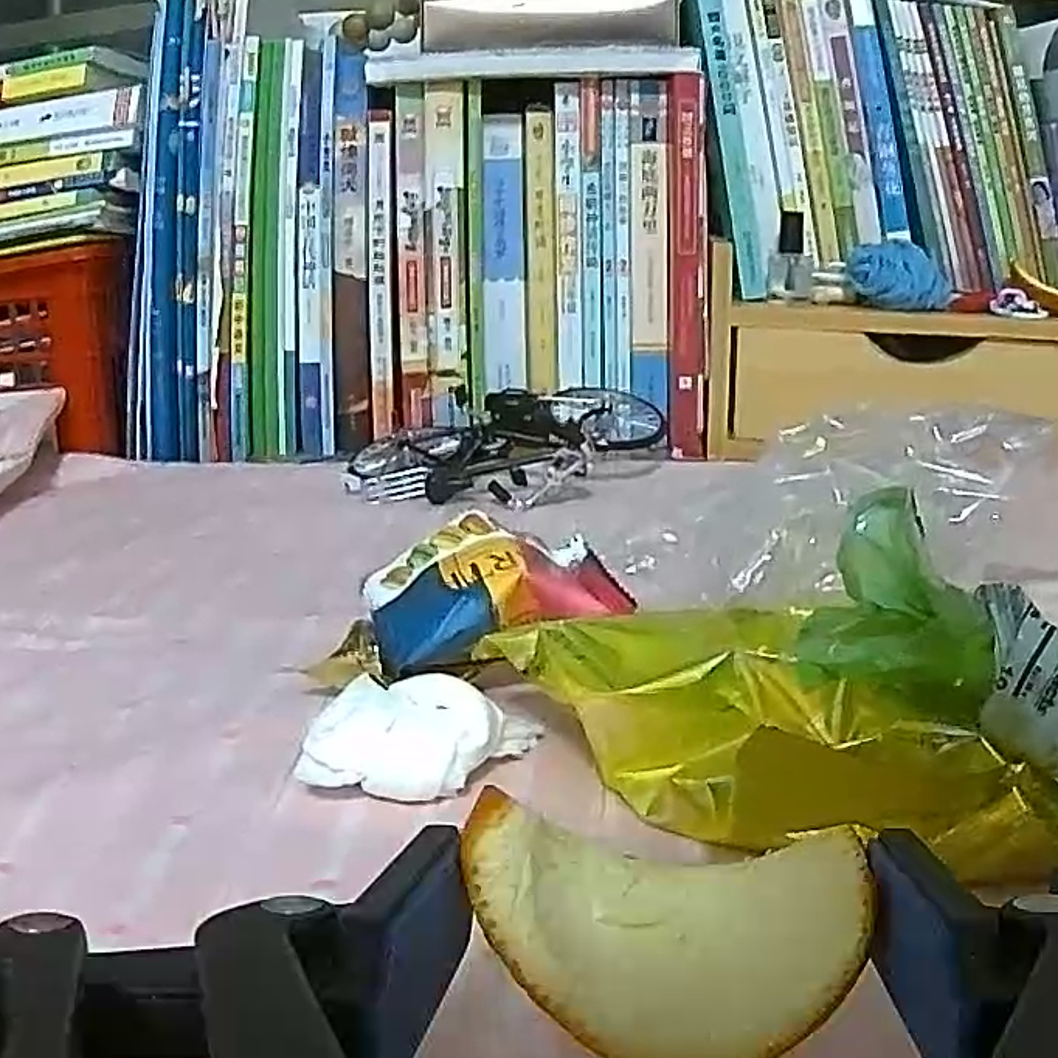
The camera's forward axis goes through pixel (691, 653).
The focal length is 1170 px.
(1) Along the camera axes (x forward, y right, z down), how far is the white tissue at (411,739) from the camera in each direction? Give signed values in mm.
Solution: 292, -67, 43
